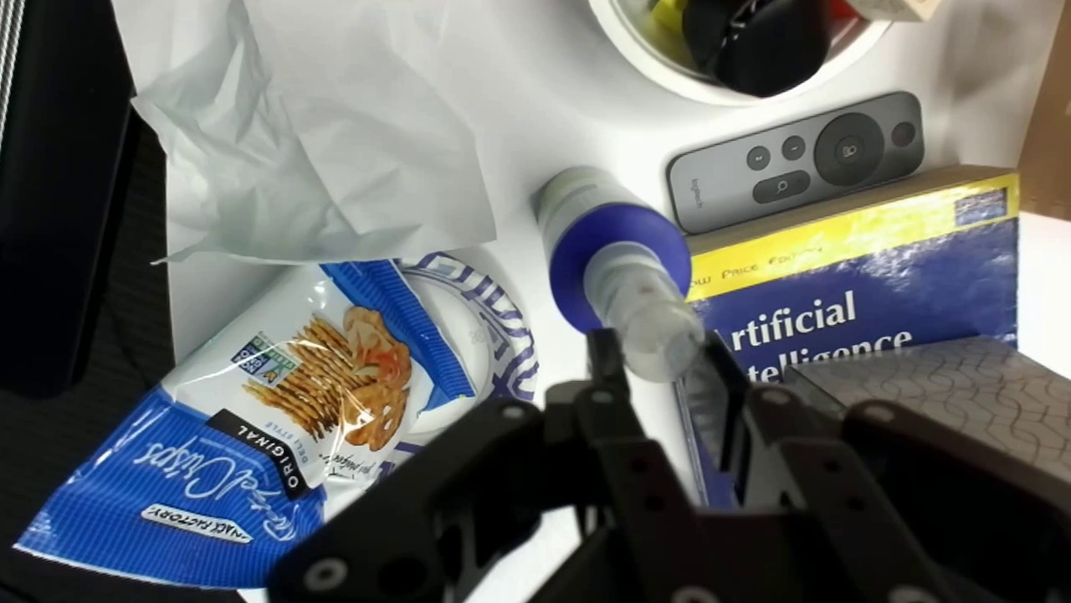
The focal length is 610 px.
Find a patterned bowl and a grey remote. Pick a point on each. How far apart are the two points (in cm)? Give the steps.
Patterned bowl: pixel (510, 335), depth ≈ 32.4 cm
Grey remote: pixel (799, 163), depth ≈ 33.5 cm
Gap across the image ≈ 18.3 cm
Depth gap = 33.5 − 32.4 = 1.1 cm
Straight-line distance = √(gap across the image² + depth gap²) = √(18.3² + 1.1²) = 18.3 cm
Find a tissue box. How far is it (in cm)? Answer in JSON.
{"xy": [945, 394], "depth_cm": 27.7}
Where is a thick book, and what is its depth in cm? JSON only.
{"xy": [803, 305], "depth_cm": 32.2}
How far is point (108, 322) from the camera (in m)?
1.14
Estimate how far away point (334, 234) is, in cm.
27.5
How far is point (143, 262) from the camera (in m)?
1.11
